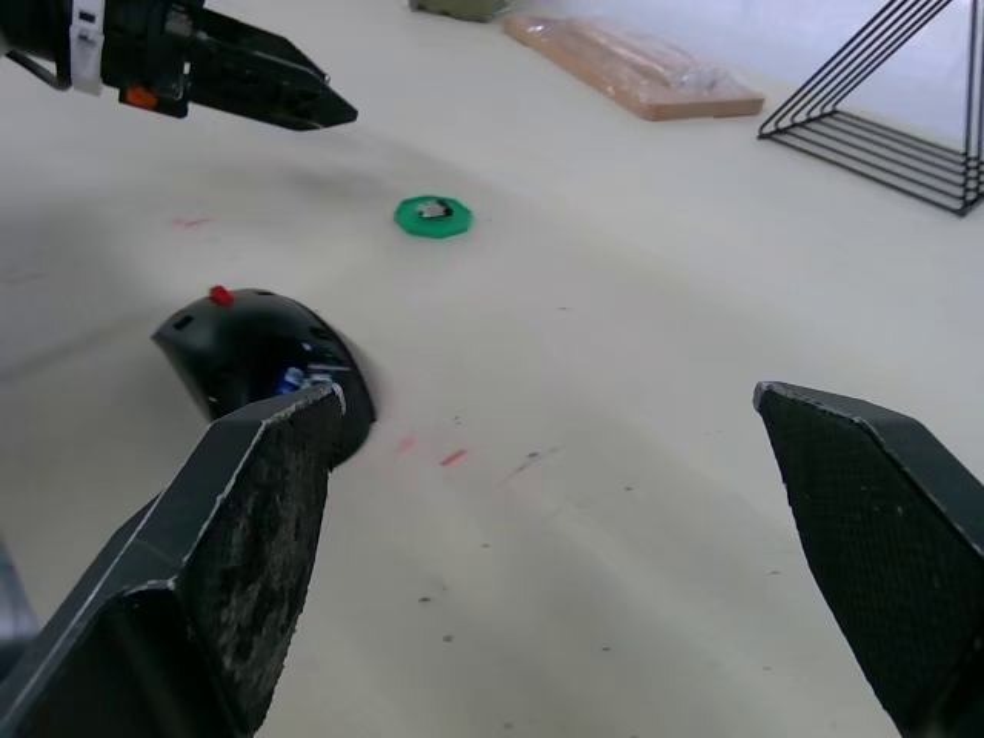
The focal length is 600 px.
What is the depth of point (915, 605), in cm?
6.4
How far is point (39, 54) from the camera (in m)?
0.260
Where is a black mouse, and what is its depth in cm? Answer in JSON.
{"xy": [240, 346], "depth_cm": 23.2}
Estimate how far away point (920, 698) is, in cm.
6.4
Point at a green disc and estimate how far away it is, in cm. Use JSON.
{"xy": [432, 216], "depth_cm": 36.0}
